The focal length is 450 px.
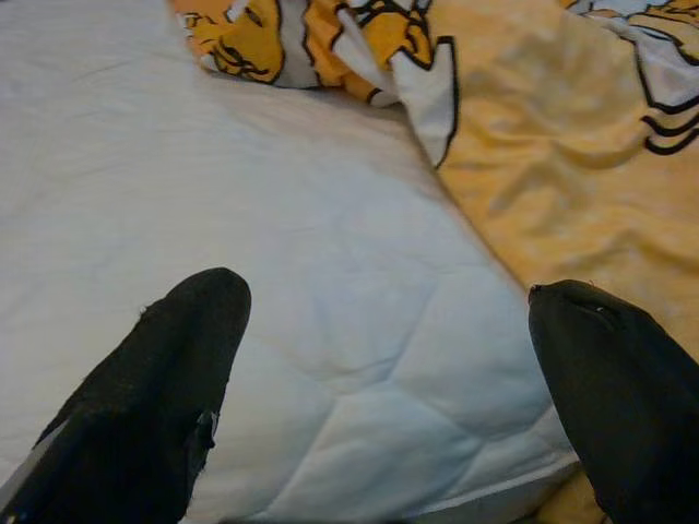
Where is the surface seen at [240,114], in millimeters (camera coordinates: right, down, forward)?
(-126, -176, 506)

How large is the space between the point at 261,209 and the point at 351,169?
0.09 m

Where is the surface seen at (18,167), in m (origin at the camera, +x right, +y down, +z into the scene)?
(-0.352, -0.107, 0.467)

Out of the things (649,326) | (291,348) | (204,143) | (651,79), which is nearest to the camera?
(649,326)

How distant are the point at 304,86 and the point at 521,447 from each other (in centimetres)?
44.2

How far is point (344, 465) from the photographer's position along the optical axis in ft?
0.93

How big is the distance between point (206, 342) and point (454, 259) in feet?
0.91

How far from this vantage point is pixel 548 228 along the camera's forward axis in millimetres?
324

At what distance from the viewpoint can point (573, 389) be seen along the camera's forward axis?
0.271 ft

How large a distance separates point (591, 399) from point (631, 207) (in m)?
0.32

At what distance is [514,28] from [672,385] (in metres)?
0.35

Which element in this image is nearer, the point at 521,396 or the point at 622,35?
the point at 521,396

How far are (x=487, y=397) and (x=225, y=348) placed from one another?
0.25 metres

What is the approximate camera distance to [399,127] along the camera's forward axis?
1.489ft

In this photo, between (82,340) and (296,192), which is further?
(296,192)

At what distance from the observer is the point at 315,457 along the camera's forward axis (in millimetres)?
279

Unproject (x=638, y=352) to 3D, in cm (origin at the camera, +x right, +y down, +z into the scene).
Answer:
(4.6, 1.3, 7.0)

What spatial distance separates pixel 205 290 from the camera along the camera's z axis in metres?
0.09

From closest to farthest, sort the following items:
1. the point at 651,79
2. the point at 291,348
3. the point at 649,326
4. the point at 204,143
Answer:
the point at 649,326
the point at 291,348
the point at 651,79
the point at 204,143

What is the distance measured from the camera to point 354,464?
0.932 feet

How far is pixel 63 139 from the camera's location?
50.3cm

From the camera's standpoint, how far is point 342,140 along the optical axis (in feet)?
1.47

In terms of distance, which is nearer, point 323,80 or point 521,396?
point 521,396
